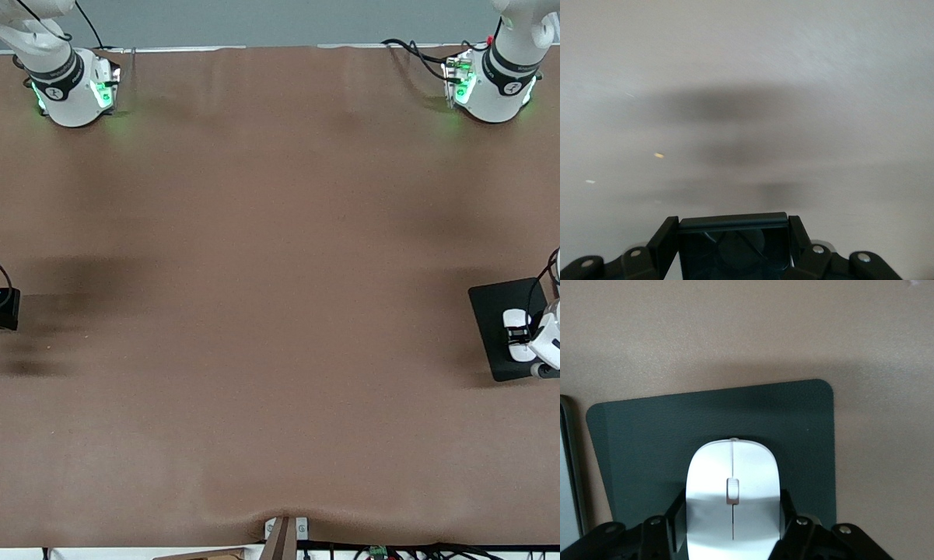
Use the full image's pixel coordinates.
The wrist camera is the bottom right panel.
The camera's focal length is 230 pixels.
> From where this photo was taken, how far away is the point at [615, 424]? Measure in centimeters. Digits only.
15.0
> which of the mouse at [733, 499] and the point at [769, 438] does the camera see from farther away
point at [769, 438]
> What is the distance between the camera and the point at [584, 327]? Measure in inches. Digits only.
5.4
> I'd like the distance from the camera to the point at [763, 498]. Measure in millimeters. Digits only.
131
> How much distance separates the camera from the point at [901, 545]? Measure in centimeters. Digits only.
17.4
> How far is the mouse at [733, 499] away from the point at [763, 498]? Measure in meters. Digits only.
0.017
